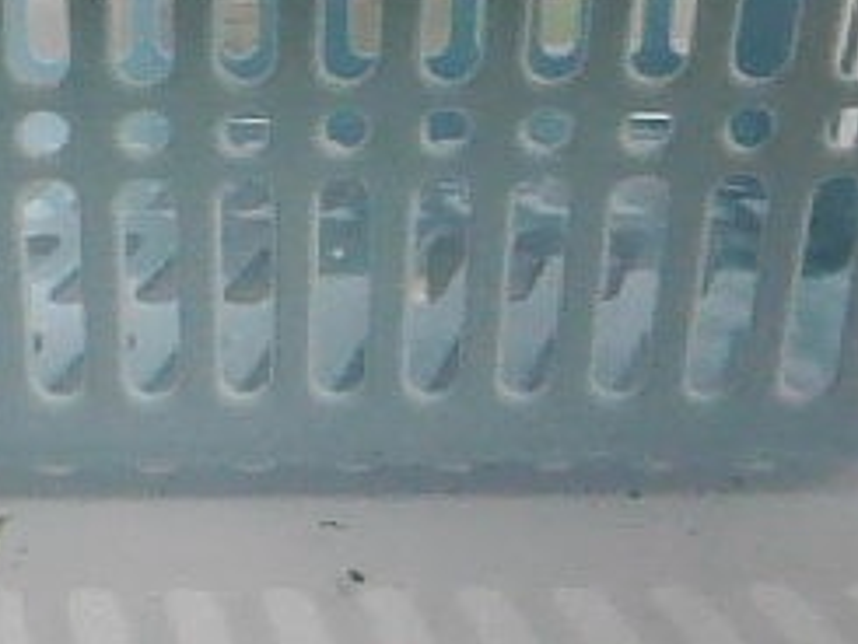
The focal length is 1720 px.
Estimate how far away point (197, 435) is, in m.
0.358
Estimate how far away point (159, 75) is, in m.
0.320
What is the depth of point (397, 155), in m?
0.327
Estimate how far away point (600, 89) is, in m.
0.320
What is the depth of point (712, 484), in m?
0.372
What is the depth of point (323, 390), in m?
0.354
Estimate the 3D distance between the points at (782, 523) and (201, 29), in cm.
16.5
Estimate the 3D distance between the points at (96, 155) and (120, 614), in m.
0.091
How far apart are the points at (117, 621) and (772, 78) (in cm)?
16.3
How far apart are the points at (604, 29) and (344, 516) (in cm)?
12.2
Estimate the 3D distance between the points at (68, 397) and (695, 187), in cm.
13.2
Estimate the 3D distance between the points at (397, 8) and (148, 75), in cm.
4.8
